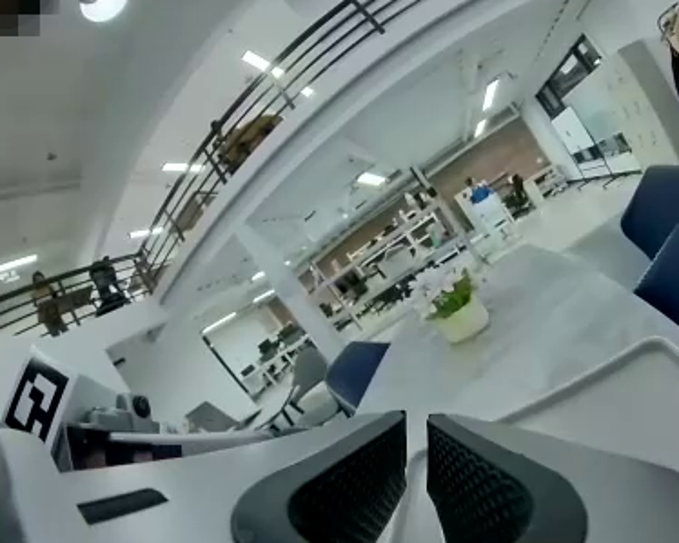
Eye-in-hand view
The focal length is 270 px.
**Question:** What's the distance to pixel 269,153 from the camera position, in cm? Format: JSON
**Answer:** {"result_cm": 298.9}

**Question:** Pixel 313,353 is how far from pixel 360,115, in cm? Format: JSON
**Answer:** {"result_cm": 236.1}

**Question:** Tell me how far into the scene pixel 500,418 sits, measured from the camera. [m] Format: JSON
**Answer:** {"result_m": 0.288}

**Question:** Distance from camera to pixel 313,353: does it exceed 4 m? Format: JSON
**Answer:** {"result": false}

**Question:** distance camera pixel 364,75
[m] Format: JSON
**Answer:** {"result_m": 2.447}

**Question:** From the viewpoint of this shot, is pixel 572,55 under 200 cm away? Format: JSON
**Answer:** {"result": false}

